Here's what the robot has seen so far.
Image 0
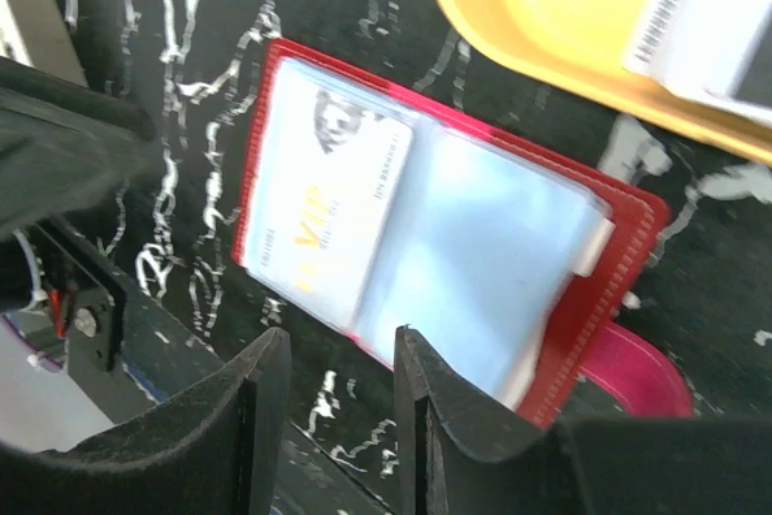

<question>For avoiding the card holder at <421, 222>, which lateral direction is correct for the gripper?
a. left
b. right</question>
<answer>a</answer>
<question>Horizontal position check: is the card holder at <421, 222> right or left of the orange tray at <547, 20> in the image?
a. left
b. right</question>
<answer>a</answer>
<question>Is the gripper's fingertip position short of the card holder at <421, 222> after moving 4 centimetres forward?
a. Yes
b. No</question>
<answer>a</answer>
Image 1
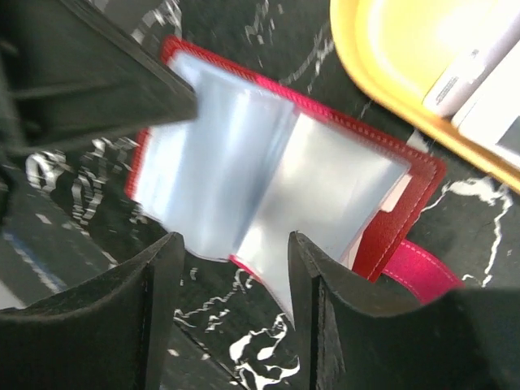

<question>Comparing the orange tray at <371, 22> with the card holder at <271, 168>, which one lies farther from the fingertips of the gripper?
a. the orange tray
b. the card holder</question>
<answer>a</answer>
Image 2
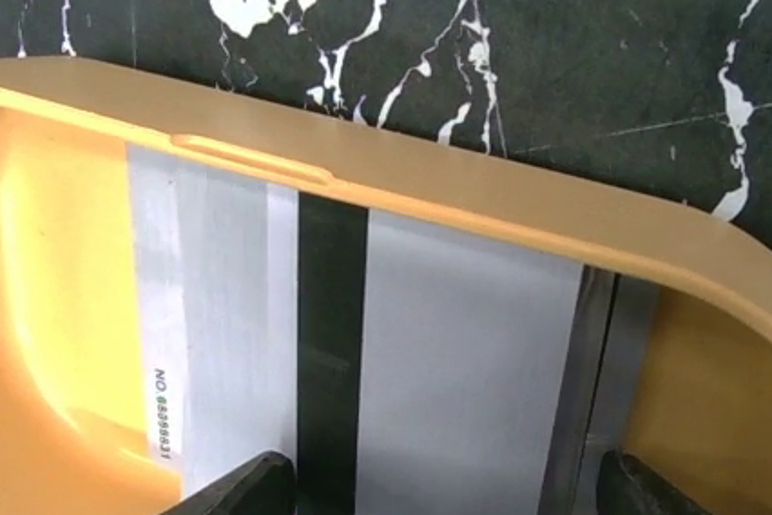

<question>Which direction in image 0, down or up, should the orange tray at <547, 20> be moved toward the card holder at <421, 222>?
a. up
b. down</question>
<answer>b</answer>
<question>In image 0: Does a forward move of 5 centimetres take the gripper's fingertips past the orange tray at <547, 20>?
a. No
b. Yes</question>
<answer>a</answer>
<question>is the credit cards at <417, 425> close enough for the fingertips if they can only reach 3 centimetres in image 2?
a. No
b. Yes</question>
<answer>b</answer>
